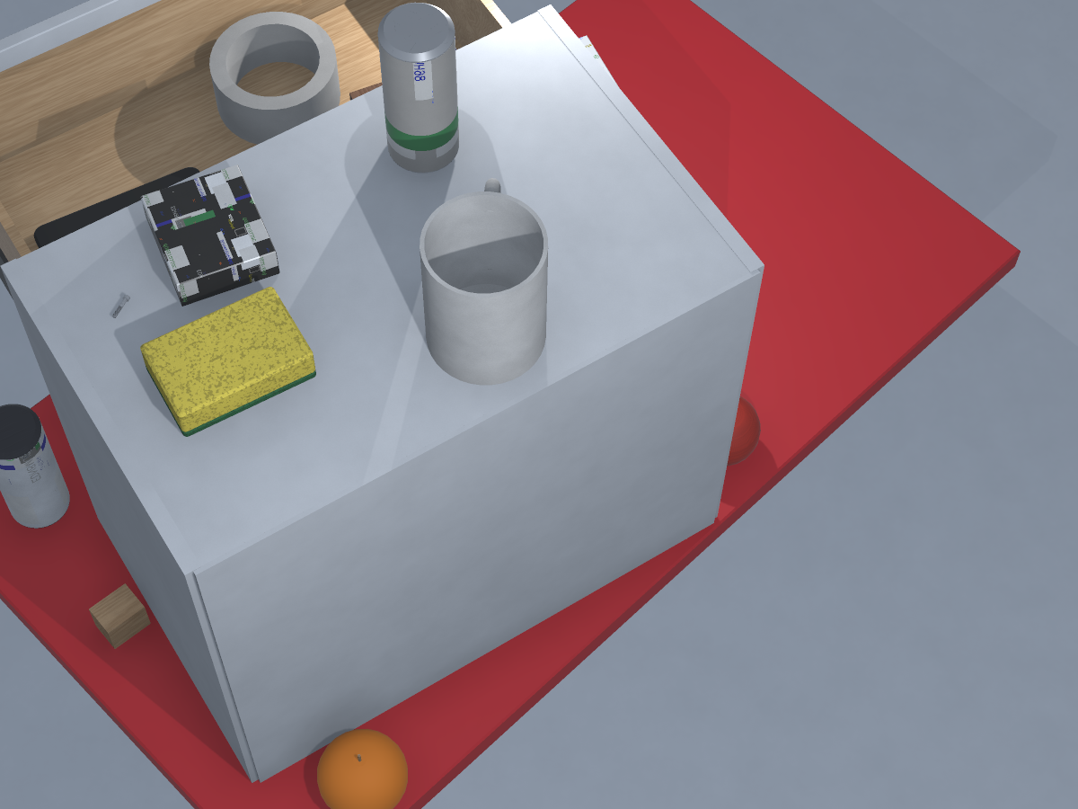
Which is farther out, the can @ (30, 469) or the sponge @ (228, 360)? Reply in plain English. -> I'd go with the can.
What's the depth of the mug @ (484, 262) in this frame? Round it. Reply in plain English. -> The depth is 1.4 meters.
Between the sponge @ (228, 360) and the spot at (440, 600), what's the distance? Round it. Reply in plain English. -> That's roughly 0.3 meters.
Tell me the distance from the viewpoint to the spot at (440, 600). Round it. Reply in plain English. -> 1.6 meters or so.
